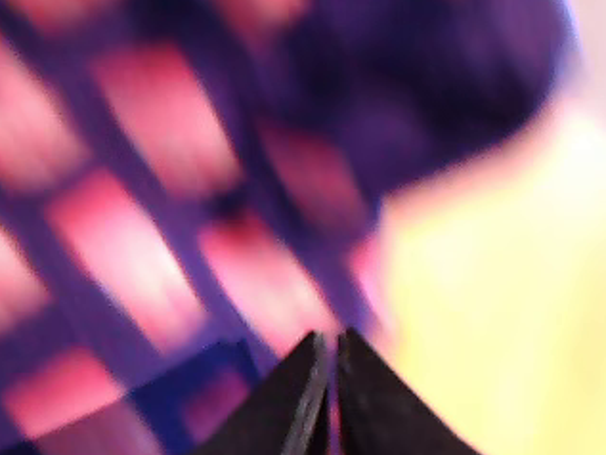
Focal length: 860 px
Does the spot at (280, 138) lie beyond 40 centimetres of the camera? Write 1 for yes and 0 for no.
0

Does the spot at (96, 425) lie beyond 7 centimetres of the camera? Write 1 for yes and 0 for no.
1

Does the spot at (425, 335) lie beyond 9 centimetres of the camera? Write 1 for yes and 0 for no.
1

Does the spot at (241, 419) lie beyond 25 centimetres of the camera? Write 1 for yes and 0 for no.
0

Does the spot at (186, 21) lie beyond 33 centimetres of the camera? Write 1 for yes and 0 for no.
0

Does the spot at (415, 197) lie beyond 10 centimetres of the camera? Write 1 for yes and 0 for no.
1

